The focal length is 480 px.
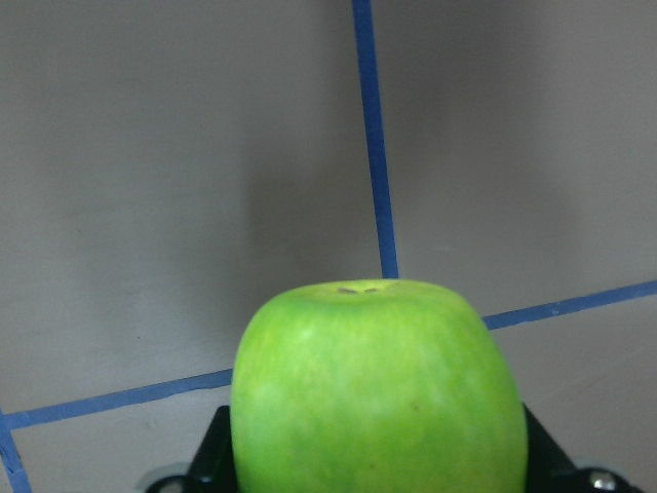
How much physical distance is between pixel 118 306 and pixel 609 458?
354 mm

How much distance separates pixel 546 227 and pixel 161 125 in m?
0.232

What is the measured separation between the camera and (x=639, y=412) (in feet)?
1.119

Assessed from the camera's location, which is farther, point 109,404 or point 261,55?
point 109,404

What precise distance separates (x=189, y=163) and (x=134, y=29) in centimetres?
6.9

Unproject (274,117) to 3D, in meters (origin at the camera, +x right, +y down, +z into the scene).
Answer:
(-0.030, -0.070, 0.254)

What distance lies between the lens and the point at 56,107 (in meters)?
0.237

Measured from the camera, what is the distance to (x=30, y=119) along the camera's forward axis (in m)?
0.236

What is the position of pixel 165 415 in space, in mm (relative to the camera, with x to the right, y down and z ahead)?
(-99, 100, 285)

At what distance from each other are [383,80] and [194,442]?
241mm

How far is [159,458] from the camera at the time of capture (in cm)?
29.1

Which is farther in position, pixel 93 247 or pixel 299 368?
pixel 93 247

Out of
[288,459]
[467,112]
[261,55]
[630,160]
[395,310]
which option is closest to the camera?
[288,459]

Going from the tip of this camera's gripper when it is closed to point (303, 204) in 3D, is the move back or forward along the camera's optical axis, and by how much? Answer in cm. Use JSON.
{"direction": "forward", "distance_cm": 10.8}

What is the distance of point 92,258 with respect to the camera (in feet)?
0.843

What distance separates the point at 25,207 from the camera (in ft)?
0.806

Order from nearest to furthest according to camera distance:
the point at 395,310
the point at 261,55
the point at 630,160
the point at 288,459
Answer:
the point at 288,459 → the point at 395,310 → the point at 261,55 → the point at 630,160

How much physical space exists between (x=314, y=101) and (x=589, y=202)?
0.595 feet

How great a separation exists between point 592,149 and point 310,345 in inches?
9.20

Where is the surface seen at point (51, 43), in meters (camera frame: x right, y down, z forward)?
(-0.135, -0.099, 0.230)

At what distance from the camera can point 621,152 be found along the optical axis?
29.1 centimetres

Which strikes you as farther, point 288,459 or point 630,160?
point 630,160

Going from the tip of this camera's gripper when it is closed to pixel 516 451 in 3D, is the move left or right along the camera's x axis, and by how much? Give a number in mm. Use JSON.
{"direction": "right", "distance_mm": 39}

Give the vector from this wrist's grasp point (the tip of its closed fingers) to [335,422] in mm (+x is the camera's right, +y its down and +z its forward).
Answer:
(-11, -9, -29)

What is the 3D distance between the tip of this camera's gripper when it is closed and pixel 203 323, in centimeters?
14.4

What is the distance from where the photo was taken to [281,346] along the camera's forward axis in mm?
155

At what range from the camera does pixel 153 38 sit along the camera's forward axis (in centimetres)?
23.6
